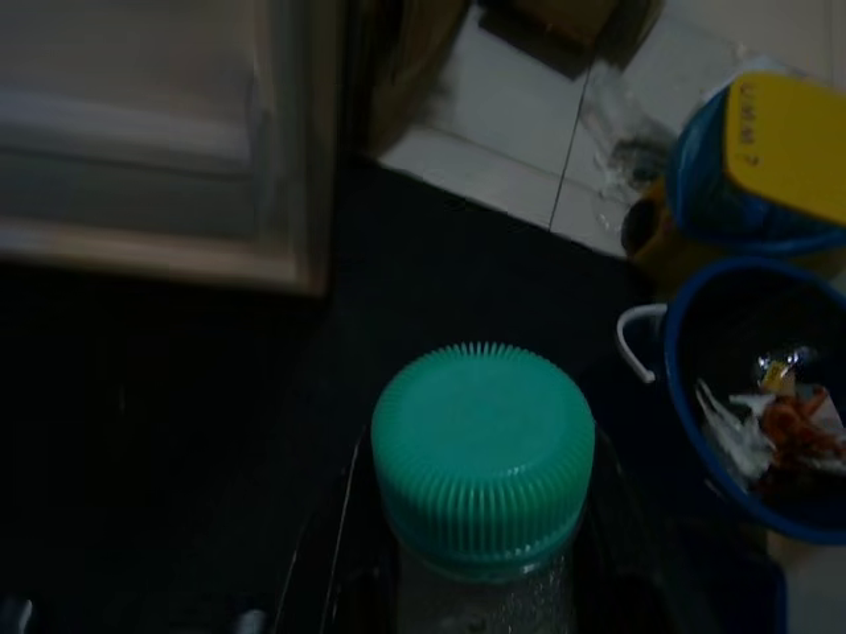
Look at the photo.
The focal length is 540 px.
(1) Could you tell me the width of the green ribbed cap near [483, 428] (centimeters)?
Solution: About 2.8 centimeters
